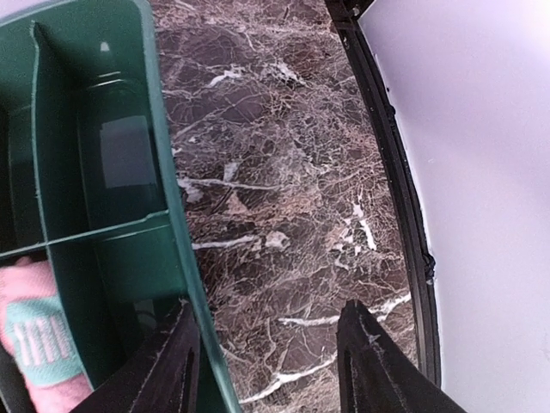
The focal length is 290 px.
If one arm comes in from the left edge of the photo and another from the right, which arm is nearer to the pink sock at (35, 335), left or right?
Left.
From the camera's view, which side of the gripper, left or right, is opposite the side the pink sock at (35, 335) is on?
Right.
